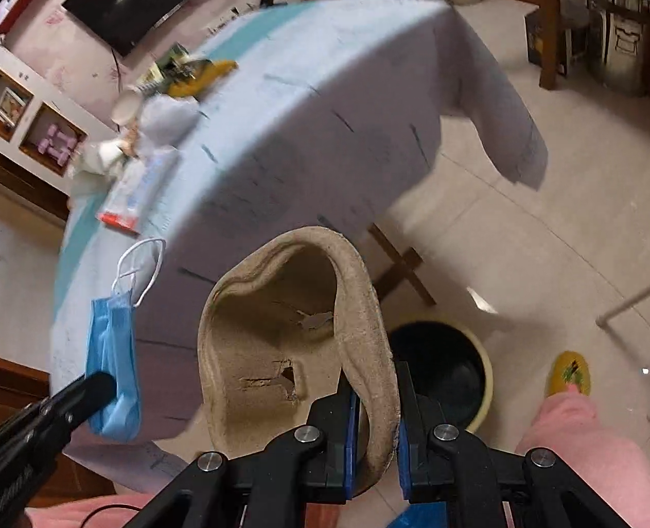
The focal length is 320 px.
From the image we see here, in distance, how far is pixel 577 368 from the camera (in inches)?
18.79

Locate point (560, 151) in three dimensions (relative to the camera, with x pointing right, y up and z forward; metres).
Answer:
(0.699, 0.372, 0.721)

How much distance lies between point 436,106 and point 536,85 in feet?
3.540

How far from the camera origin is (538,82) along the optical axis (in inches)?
33.72

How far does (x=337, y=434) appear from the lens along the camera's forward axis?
0.248ft

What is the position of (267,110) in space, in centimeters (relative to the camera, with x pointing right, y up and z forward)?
(-4.0, 9.8, 18.4)

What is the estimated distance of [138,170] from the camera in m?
0.277

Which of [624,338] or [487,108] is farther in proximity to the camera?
[624,338]

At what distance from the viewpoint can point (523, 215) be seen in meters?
0.718

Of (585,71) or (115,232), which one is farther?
(585,71)

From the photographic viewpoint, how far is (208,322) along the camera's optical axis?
12.3 centimetres

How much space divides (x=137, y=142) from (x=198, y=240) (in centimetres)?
19.9

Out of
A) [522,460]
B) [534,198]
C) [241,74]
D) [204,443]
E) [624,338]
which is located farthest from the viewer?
[204,443]

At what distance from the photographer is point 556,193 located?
27.03 inches

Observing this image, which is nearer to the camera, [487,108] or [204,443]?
[487,108]

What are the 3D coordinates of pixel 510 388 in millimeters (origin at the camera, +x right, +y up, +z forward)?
(415, -278, 581)

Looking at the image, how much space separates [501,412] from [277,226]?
65.0 centimetres

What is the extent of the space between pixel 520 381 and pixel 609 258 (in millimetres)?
400

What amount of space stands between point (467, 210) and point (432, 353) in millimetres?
429

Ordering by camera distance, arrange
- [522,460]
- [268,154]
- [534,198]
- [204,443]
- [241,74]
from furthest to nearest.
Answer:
[204,443] > [534,198] > [241,74] > [268,154] > [522,460]

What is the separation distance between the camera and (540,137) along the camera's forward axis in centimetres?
24.5

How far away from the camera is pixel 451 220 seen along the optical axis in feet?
2.708

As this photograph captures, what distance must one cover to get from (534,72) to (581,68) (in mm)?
235
